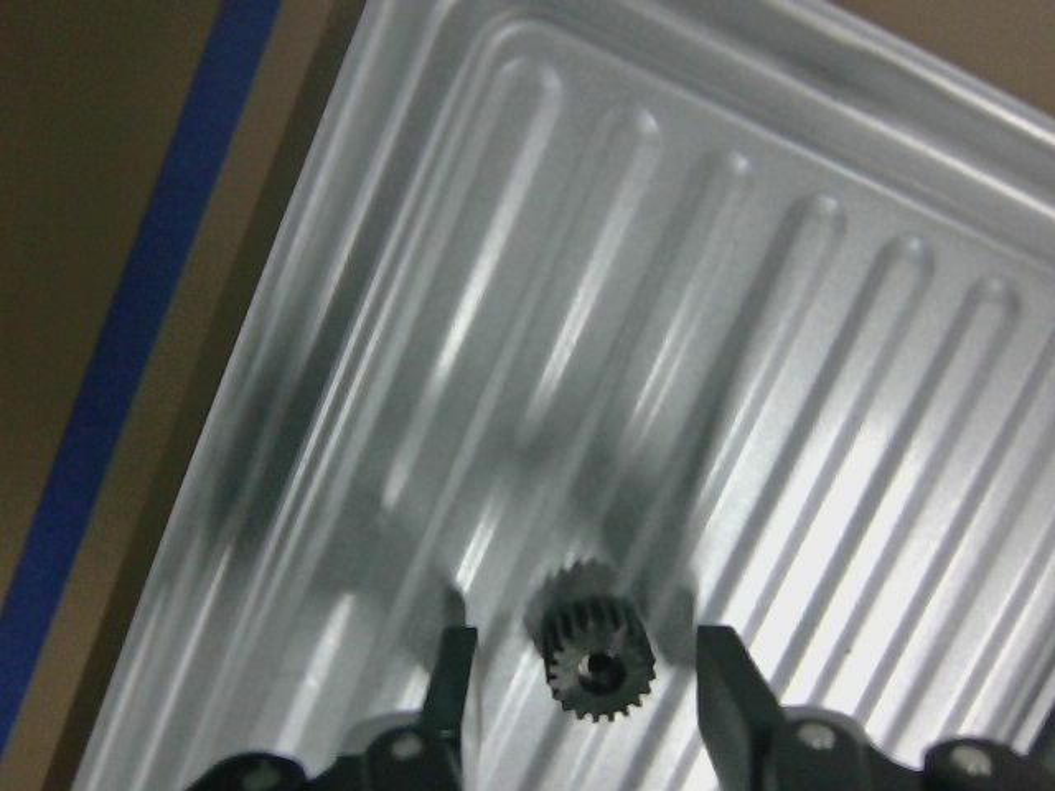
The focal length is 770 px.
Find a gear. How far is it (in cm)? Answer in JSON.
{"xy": [599, 658], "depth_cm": 15.7}
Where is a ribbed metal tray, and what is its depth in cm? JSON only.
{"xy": [668, 292], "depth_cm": 15.2}
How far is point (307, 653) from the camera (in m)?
0.159
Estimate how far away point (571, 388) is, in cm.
15.4
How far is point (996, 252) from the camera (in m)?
0.156
